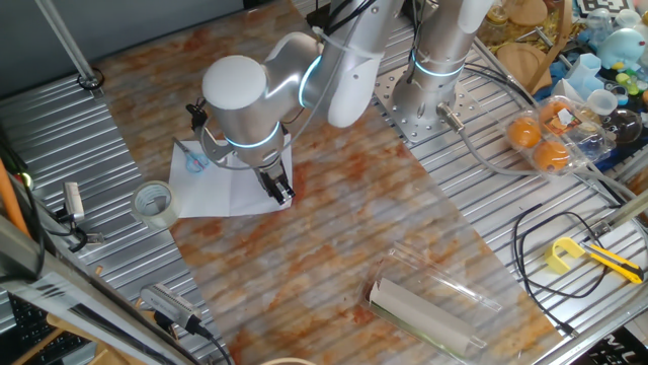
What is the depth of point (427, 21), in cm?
100.3
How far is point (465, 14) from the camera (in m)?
0.910
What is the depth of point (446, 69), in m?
1.065
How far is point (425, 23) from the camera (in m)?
1.012
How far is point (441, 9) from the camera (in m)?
0.944
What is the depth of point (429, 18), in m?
0.995
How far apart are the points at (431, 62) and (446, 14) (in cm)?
13.0
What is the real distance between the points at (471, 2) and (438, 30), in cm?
11.3
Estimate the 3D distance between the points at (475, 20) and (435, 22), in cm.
8.0
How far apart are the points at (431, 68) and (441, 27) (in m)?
0.115
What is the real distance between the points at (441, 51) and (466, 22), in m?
0.093
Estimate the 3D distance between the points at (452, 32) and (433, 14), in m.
0.055
